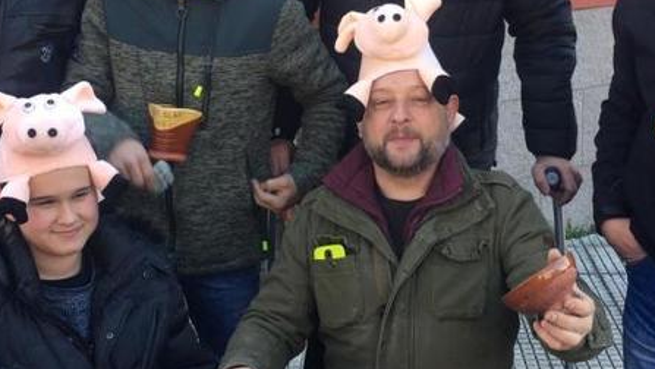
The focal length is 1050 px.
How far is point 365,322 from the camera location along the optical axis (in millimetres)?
2800

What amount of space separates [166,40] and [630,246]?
1425 mm

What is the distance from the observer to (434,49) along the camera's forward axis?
10.8 ft

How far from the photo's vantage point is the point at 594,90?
19.7 ft

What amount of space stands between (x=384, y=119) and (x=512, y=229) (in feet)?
1.50

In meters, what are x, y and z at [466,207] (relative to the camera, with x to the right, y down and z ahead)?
(0.38, 0.06, 2.83)

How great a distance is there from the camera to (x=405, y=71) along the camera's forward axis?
2.81 m

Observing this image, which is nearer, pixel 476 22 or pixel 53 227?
pixel 53 227

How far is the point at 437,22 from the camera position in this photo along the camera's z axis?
10.8 ft

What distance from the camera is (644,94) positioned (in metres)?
2.71

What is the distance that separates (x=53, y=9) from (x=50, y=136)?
1.86 ft

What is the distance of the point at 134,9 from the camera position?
3037 millimetres

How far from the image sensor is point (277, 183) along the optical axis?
10.0 feet

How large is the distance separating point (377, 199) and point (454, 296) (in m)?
0.34

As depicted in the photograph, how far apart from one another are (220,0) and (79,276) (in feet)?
2.82

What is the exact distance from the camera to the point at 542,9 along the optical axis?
3.36 m

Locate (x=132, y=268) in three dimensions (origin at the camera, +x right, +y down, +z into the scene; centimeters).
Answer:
(-52, 22, 289)

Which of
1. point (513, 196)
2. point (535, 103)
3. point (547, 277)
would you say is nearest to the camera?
point (547, 277)

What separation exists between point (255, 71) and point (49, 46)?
24.4 inches

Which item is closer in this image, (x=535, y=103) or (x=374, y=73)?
(x=374, y=73)

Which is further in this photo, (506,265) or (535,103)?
(535,103)

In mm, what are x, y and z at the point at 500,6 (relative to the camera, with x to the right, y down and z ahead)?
(559, -576, 3337)

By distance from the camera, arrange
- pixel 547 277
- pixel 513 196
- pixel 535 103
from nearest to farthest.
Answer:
pixel 547 277
pixel 513 196
pixel 535 103
